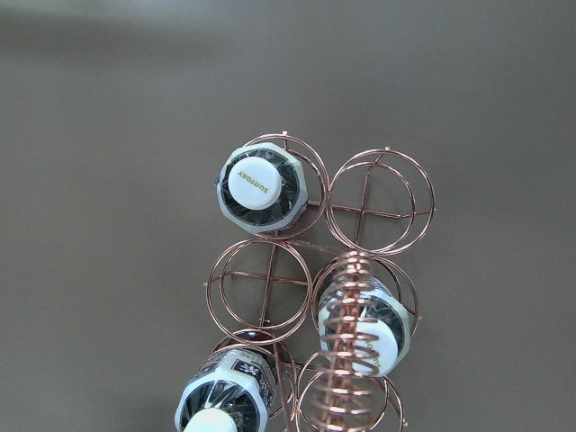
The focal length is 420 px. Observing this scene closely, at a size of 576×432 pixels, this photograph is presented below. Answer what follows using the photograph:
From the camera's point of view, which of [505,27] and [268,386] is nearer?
[268,386]

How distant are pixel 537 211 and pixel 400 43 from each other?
0.232 m

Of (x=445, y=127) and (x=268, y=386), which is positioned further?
(x=445, y=127)

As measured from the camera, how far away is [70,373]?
454 mm

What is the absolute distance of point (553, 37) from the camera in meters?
0.450

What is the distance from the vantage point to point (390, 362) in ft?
0.928

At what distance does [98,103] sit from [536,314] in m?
0.525

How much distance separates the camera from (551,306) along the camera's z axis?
1.437ft

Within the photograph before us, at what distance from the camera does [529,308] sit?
43.9 cm

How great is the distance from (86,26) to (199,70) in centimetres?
13.9

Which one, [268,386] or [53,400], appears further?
[53,400]

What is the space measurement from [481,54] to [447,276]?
0.798 ft

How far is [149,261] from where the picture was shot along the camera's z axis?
456 mm

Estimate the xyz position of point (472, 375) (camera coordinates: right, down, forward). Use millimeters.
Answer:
(193, 165, 438)

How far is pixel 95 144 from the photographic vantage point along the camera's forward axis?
0.464 metres

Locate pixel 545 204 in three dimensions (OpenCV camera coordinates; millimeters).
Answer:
(273, -15, 443)

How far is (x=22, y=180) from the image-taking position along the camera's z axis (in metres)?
0.465

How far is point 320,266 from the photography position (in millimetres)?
449

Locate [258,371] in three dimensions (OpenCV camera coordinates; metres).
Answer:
(-0.024, 0.123, 0.336)

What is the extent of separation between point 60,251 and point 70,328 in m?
0.085

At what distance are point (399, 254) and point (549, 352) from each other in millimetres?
186
